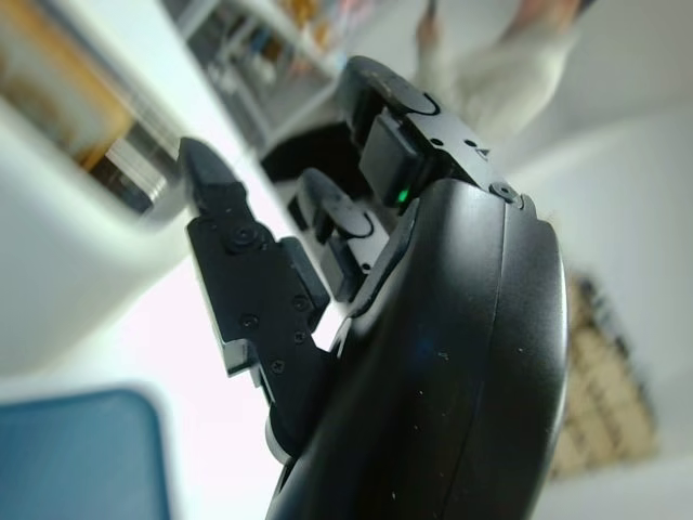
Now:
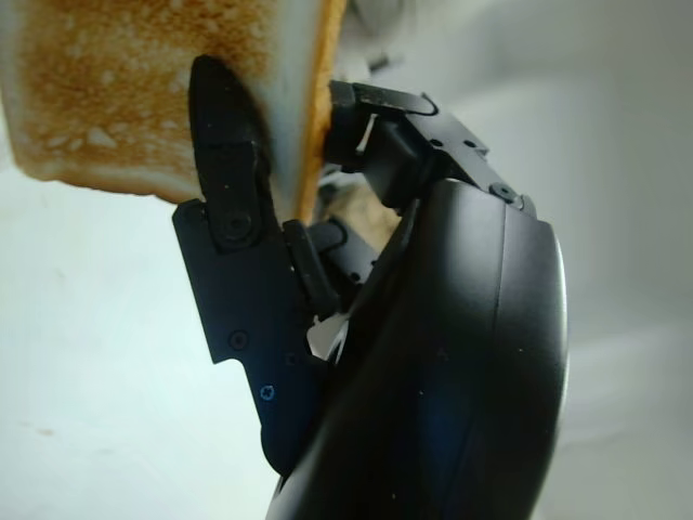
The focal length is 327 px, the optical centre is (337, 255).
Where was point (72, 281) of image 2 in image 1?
hidden
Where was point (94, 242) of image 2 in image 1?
hidden
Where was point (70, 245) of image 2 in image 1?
hidden
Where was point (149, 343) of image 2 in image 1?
hidden
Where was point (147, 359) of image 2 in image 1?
hidden
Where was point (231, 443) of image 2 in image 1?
hidden
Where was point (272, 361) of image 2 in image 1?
on the gripper
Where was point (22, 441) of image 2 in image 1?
[208, 429]
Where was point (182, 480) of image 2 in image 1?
hidden
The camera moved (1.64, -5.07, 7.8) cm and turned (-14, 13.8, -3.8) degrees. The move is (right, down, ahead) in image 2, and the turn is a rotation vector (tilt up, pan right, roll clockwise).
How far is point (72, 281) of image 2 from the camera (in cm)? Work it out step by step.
Same point in image 1: hidden, so can't triangulate
Estimated depth ≈ 28.4 cm
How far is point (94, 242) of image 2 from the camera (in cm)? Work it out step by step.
Same point in image 1: hidden, so can't triangulate
Estimated depth ≈ 31.5 cm
